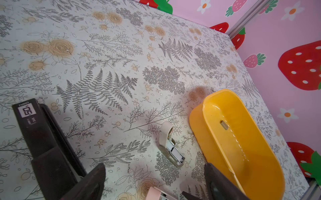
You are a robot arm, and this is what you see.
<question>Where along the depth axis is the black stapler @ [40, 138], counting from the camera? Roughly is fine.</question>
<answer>0.14 meters</answer>
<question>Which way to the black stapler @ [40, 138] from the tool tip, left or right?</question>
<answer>left</answer>
